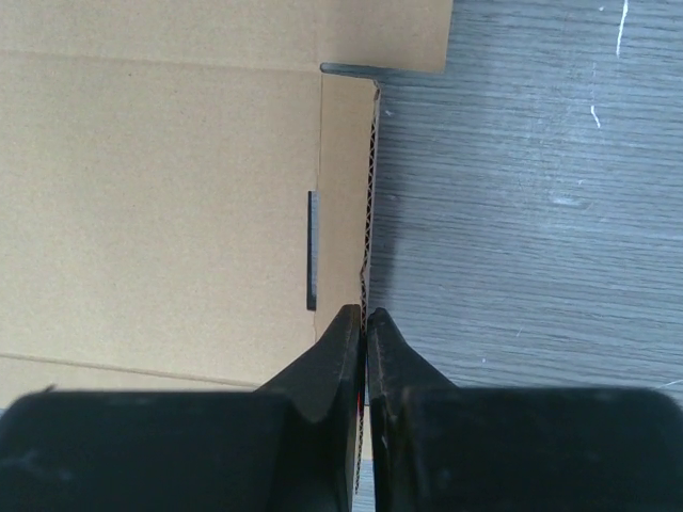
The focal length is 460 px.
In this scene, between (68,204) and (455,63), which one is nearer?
(455,63)

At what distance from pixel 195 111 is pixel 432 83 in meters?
0.08

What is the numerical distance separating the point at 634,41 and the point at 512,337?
116 mm

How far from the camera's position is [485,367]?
20.0cm

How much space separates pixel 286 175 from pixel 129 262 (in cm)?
8.1

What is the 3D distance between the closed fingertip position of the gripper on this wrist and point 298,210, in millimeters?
51

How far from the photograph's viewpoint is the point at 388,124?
6.22 inches

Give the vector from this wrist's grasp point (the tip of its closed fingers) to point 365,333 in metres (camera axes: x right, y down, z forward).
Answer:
(0.001, 0.004, -0.009)

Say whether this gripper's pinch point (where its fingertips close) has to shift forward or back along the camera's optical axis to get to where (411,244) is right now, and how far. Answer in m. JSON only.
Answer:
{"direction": "forward", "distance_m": 0.029}

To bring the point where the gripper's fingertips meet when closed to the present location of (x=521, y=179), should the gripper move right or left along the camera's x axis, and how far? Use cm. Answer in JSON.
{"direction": "right", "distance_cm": 5.7}

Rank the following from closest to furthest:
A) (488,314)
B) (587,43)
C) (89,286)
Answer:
1. (587,43)
2. (488,314)
3. (89,286)

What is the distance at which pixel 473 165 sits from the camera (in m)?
0.16

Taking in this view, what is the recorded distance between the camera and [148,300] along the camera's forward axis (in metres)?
0.21

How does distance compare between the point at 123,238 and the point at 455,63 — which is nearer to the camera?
the point at 455,63

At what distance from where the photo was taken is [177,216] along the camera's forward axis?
0.19 metres

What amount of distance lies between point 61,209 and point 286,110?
0.346 ft

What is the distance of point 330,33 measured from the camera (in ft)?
0.48

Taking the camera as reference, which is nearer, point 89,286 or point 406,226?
point 406,226

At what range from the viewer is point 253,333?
0.20 meters

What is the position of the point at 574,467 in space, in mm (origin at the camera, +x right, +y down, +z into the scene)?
(16, 14, 29)

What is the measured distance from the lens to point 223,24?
15.1 cm

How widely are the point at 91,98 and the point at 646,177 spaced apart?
19.7cm

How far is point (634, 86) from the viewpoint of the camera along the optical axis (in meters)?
0.14

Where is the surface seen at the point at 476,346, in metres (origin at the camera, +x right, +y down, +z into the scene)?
(0.059, 0.039, 0.196)

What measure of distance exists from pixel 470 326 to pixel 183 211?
0.12 m

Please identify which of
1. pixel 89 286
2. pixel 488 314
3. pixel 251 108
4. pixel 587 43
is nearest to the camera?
pixel 587 43

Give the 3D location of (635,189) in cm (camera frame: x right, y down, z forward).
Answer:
(10.3, -2.3, 15.4)
